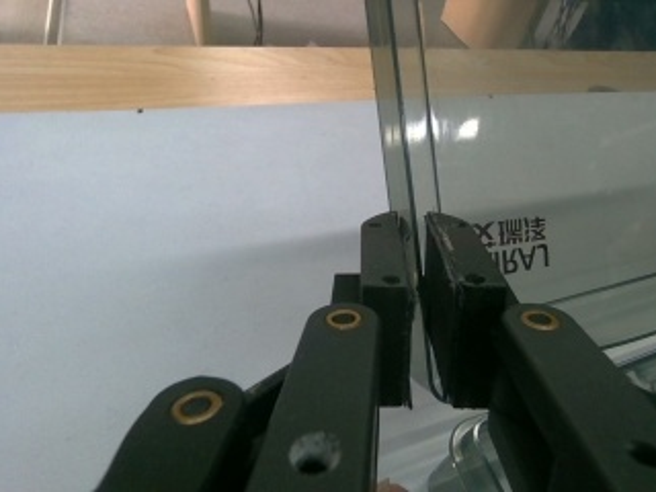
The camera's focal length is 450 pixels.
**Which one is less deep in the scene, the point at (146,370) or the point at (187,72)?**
the point at (146,370)

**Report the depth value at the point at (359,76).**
0.313 metres

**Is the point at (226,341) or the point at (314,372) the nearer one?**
the point at (314,372)

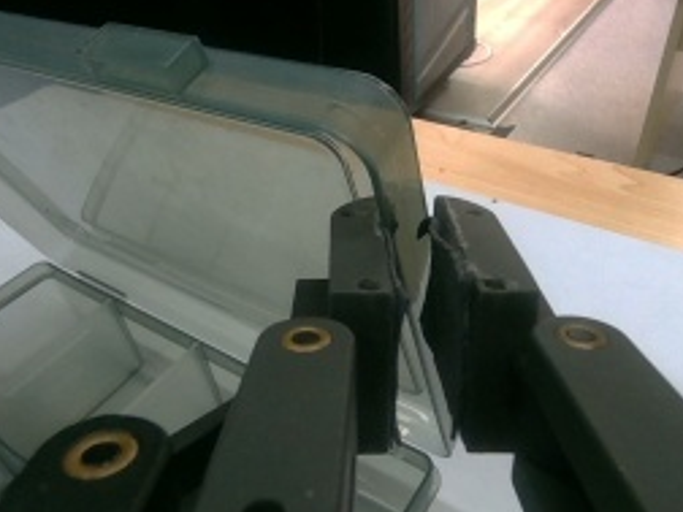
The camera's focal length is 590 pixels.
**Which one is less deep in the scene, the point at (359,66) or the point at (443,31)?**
the point at (359,66)

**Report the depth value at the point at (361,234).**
0.098 metres

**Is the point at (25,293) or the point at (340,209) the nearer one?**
the point at (340,209)

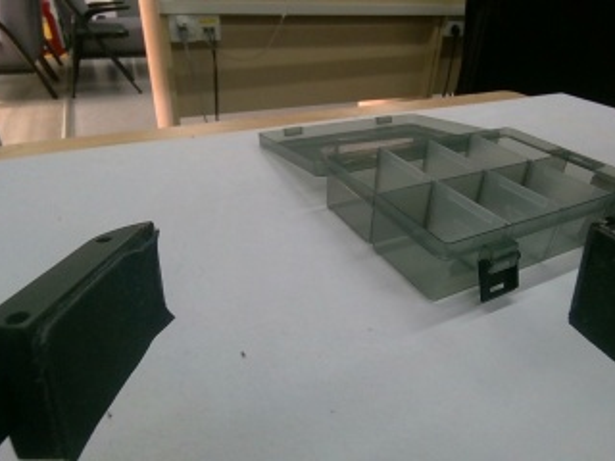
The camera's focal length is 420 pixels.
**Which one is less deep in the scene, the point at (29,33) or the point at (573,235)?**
the point at (573,235)

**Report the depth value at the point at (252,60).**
1.584 metres

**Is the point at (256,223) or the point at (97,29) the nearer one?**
the point at (256,223)

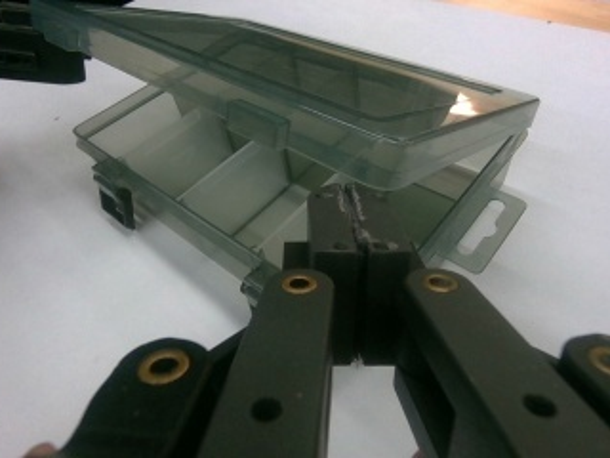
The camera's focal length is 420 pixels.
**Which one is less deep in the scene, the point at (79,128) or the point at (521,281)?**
the point at (521,281)

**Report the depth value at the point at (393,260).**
0.079 metres

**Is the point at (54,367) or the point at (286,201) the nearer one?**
the point at (54,367)

